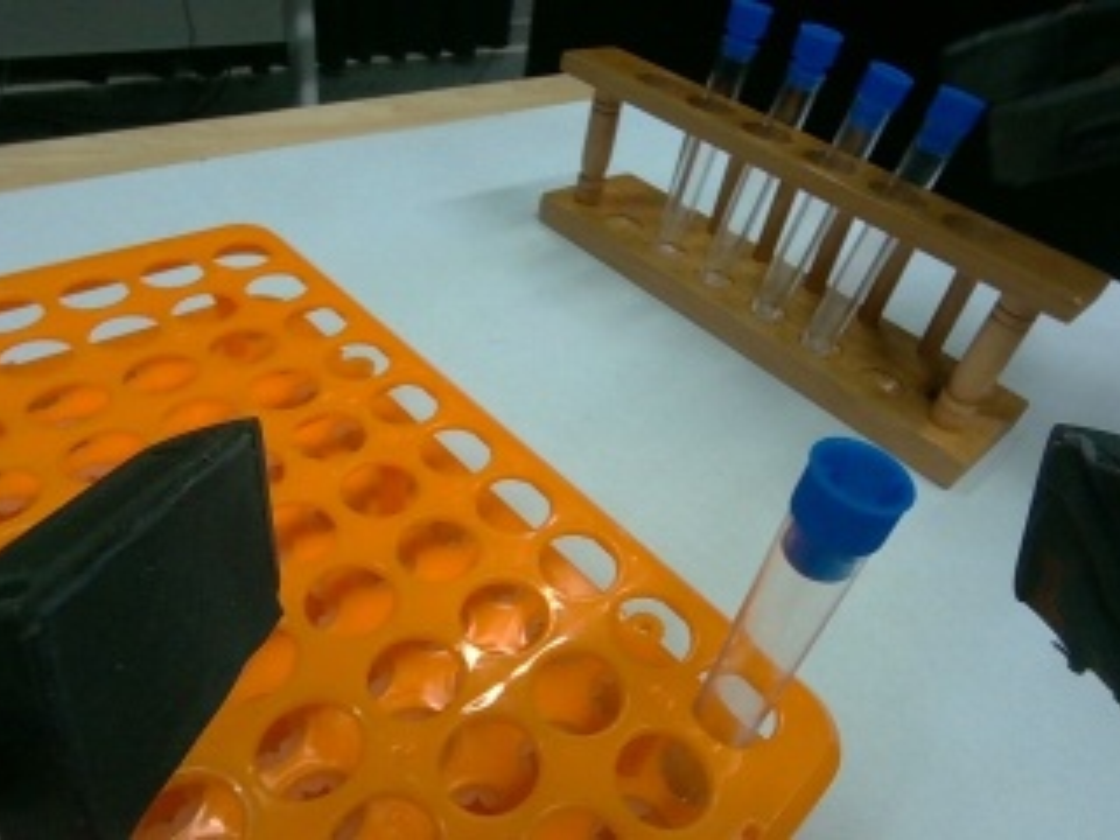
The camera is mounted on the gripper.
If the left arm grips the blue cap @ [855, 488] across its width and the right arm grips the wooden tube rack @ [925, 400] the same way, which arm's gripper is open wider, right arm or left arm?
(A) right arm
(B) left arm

A

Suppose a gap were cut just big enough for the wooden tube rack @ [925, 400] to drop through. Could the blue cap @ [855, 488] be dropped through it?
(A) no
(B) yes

B

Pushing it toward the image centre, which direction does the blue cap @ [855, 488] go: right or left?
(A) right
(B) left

B

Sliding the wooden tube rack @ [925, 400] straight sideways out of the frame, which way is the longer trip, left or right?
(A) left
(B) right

A

